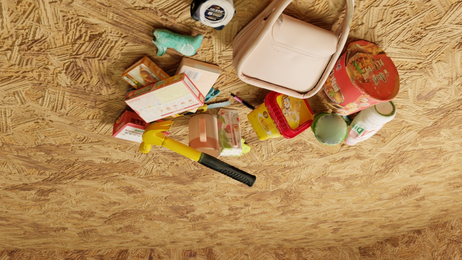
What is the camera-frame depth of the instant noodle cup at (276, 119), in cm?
79.8
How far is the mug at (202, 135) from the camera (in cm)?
87.0
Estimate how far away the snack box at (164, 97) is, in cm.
69.6
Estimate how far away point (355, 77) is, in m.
0.645
